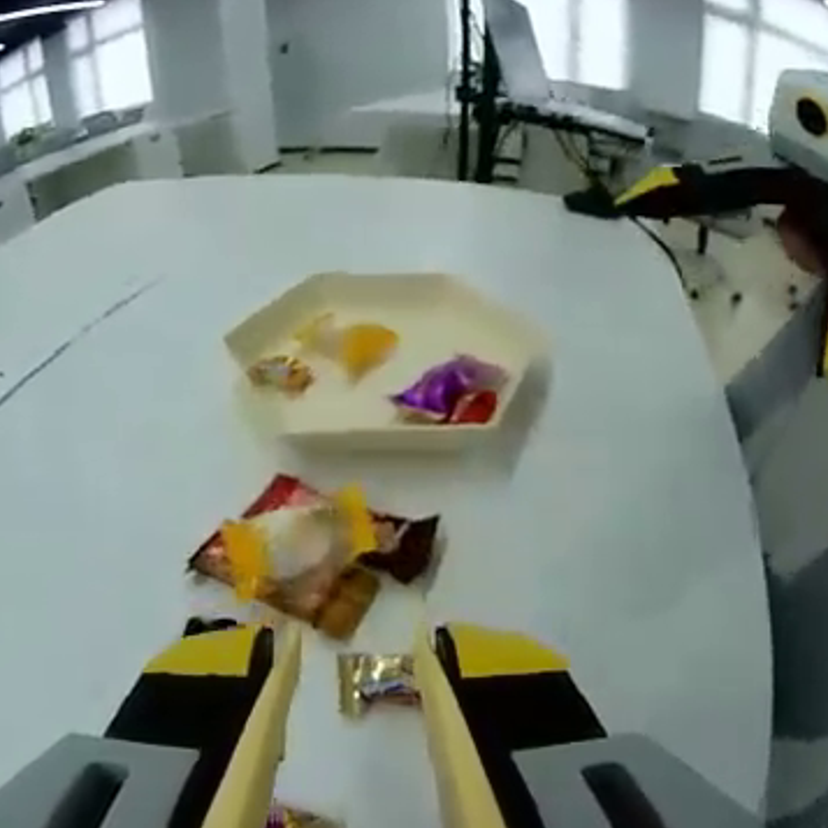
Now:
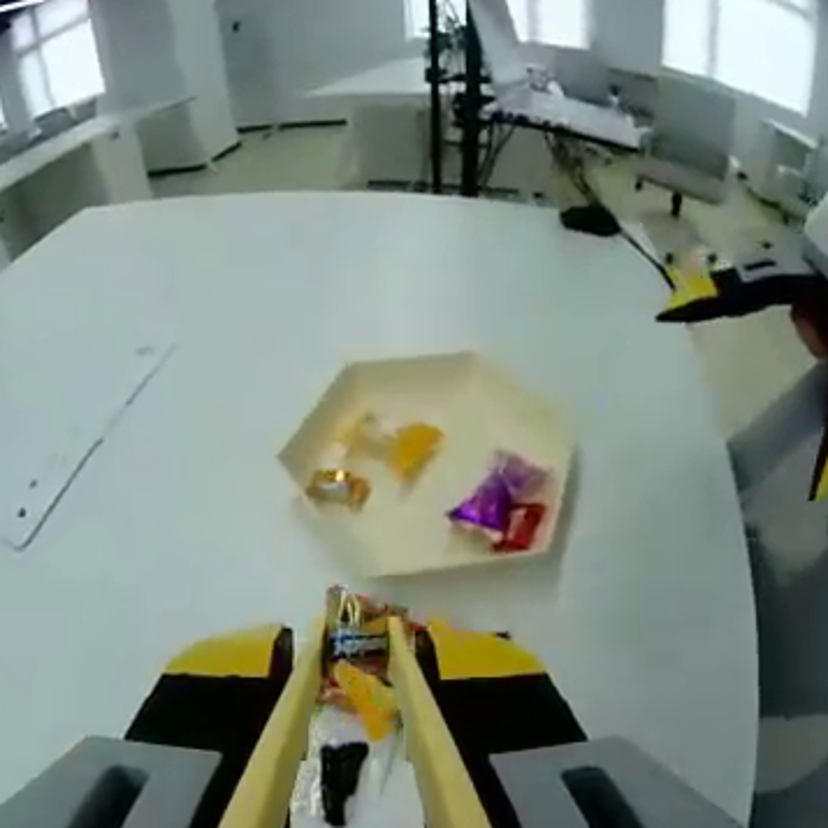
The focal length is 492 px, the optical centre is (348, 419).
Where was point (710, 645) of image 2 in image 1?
[706, 577]
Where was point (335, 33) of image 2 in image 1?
[379, 60]
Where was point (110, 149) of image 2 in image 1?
[149, 151]
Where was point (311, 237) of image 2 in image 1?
[315, 203]
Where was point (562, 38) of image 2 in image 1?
[601, 80]
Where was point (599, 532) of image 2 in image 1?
[567, 440]
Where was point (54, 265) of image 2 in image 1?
[73, 223]
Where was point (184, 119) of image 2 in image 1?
[226, 131]
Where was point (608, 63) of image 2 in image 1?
[646, 105]
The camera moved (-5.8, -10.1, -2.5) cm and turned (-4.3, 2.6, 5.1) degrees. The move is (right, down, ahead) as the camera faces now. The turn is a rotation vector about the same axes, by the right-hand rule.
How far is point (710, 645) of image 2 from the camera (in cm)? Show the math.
Match in image 1: (706, 577)
Lens distortion: too large to triangulate
Estimated depth: about 23.7 cm
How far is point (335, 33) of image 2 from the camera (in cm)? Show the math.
Match in image 1: (379, 60)
Lens distortion: too large to triangulate
Estimated depth: about 343.4 cm
